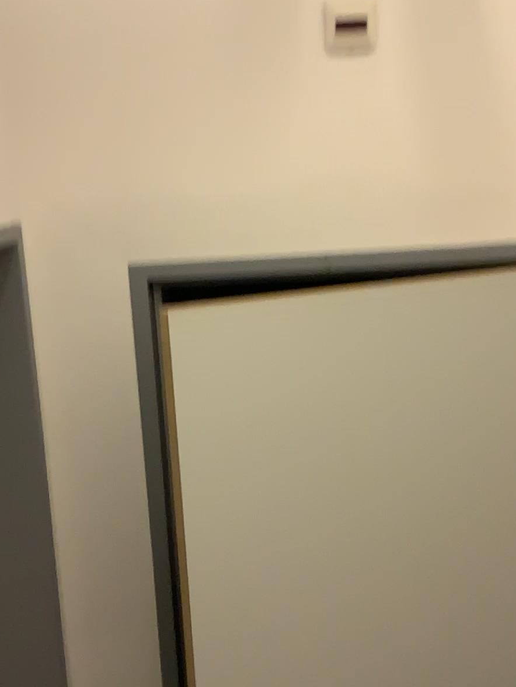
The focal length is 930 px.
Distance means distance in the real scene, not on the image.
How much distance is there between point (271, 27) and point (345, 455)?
74 centimetres

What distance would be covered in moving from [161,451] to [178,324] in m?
0.36

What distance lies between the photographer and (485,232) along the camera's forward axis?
5.43 ft

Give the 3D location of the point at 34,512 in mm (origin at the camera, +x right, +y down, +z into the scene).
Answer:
(-392, 297, 1636)

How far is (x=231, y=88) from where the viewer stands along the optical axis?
1.61m

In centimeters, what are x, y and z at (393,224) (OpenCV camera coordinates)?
(24, -21, 165)

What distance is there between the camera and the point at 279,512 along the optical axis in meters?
1.42

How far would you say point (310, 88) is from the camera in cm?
161

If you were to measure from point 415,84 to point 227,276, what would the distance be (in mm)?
525

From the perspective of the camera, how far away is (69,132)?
163 centimetres

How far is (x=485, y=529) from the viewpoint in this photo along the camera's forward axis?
5.16ft

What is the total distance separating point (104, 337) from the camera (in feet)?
5.61

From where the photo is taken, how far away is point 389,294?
1429 mm

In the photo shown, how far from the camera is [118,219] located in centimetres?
166

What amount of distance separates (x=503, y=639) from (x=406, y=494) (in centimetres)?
36

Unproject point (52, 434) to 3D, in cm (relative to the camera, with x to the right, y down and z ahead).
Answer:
(-38, 17, 172)
